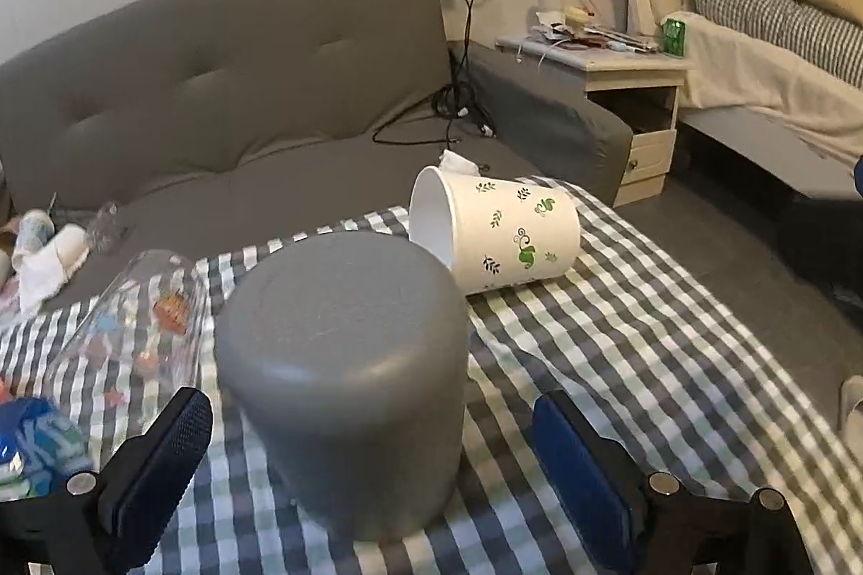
In a frame centered on the blue package with image x pointing right, is the x coordinate of the white patterned paper cup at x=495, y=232 negative or positive?
Positive.
Which side edge, left or right, could the blue package reach with the shorter sideways trip?
Left.
If this scene were split into depth-ordered layers for compositing, would the layer for the blue package sit above the layer for the white patterned paper cup?
Yes.
If the white patterned paper cup is ranked as more distant from the camera than the blue package, is that ranking wrong or correct?
Correct.
